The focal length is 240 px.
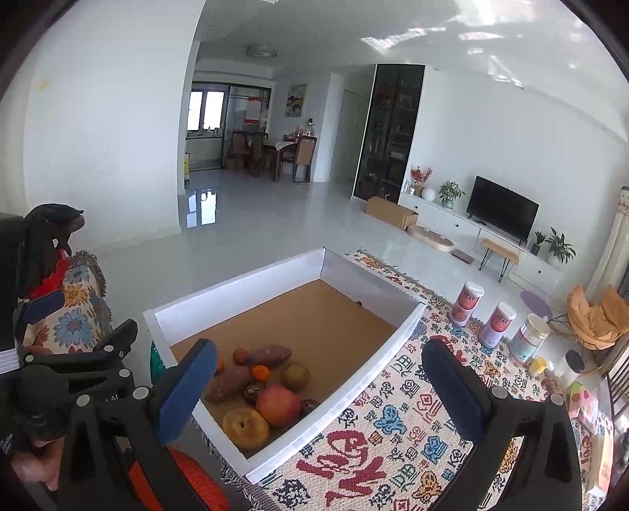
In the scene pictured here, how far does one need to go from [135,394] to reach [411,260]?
233.0 centimetres

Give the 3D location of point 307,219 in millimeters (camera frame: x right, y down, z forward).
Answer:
(-119, -574, 2684)

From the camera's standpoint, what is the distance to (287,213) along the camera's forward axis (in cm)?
275.0

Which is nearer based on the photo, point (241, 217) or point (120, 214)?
point (120, 214)

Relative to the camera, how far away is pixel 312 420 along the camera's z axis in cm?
25.5

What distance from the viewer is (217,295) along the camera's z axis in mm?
445

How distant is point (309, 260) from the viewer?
623mm

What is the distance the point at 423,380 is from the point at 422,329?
16.7 centimetres

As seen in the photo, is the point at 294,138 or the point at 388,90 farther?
the point at 294,138

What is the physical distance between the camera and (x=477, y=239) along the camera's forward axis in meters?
2.43

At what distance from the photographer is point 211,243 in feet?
6.18

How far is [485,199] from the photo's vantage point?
7.653ft

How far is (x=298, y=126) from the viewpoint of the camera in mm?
4359

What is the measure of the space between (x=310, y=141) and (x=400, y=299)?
4243 millimetres

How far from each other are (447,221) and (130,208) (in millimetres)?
3359

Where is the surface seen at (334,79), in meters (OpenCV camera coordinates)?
(0.305, -3.586, 3.518)

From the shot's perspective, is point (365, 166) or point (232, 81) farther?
point (232, 81)
